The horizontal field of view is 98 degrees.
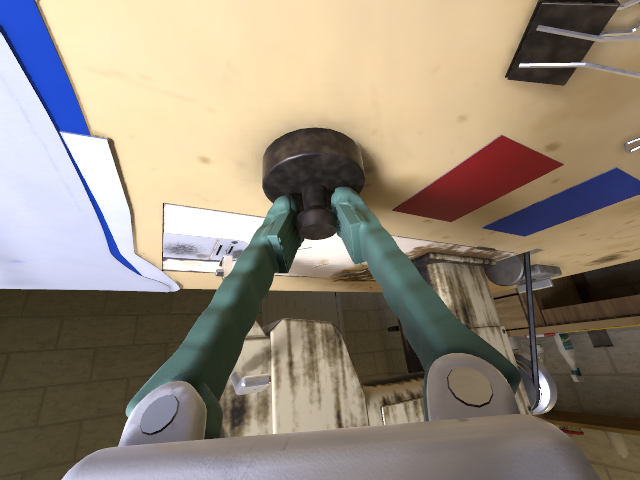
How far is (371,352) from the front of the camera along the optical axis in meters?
3.043

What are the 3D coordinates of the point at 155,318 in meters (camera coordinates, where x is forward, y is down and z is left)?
(2.238, 0.633, 1.326)

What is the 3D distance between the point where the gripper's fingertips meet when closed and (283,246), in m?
0.041

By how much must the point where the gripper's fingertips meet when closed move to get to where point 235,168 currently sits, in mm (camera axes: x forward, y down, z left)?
(1, -30, 52)

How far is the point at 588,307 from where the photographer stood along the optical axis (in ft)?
3.705

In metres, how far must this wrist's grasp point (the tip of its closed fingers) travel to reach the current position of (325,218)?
0.024

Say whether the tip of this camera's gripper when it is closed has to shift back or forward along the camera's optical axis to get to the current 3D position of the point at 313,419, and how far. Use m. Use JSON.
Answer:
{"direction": "forward", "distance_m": 0.070}

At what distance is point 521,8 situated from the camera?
0.347 feet

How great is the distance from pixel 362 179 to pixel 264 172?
5.8 centimetres

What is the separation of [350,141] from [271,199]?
6.1 cm

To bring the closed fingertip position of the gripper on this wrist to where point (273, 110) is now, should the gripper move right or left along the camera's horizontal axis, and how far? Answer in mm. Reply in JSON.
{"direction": "left", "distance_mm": 22}

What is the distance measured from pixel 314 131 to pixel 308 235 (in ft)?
0.190

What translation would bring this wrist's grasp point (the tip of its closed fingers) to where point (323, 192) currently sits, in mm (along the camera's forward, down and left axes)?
(-11, -12, -4)

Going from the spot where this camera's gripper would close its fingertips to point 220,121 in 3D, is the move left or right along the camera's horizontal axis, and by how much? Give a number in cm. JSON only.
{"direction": "left", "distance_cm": 4.9}

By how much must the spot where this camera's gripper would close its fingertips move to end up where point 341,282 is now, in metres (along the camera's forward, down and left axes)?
(0.317, 0.091, -0.040)

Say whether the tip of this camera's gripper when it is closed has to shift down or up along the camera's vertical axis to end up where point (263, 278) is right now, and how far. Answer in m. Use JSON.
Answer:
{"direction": "down", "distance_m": 0.034}

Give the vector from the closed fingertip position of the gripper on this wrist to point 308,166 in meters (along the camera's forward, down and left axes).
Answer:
(-0.024, -0.024, 0.005)

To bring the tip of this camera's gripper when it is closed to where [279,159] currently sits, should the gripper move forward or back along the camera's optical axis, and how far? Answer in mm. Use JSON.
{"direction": "back", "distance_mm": 26}

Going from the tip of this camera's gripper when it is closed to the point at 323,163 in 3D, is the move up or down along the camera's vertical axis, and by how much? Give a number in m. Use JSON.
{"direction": "up", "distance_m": 0.026}

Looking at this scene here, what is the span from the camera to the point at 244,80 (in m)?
0.122
